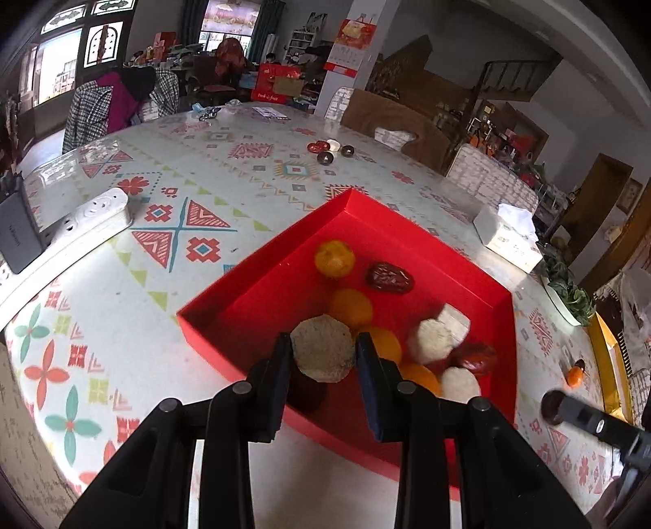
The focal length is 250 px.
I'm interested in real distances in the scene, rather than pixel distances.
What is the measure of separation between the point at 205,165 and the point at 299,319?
26.7 centimetres

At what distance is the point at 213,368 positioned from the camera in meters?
0.138

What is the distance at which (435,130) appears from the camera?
28.87 inches

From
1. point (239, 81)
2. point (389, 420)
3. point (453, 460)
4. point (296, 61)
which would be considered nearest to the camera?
point (389, 420)

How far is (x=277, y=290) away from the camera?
0.628 ft

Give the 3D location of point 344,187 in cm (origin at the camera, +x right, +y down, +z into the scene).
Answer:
(2.9, -12.8, 35.4)

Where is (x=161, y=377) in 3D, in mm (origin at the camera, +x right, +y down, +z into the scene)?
(-102, 64, 122)

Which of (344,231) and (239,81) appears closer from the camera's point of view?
(344,231)

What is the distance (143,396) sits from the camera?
0.109 m

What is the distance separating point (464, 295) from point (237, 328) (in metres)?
0.244

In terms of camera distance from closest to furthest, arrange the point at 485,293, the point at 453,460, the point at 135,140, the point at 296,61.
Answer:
the point at 453,460
the point at 485,293
the point at 135,140
the point at 296,61

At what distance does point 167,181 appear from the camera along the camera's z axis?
25.4cm

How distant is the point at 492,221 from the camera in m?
0.369

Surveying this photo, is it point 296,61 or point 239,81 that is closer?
point 296,61

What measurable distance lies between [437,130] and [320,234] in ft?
2.609

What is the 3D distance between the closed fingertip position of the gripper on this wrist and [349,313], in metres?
0.039

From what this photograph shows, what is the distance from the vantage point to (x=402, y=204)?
14.89 inches

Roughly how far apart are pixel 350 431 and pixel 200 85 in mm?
3590

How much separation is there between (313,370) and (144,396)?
0.109 metres

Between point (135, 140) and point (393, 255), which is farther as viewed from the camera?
point (135, 140)

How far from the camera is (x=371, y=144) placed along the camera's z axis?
1.970 ft

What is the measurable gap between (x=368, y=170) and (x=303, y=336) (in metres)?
0.408

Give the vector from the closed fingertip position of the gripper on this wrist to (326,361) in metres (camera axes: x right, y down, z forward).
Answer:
(0.001, 0.004, -0.025)

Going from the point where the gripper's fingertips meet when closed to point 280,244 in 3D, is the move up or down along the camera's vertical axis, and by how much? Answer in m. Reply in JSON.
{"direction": "up", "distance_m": 0.058}

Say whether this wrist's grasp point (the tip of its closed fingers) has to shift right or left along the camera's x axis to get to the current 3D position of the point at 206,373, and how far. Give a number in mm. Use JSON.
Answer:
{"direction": "left", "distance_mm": 73}

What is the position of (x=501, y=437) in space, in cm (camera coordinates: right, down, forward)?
(5.0, 4.6, 4.6)

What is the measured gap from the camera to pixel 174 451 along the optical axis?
4.6 centimetres
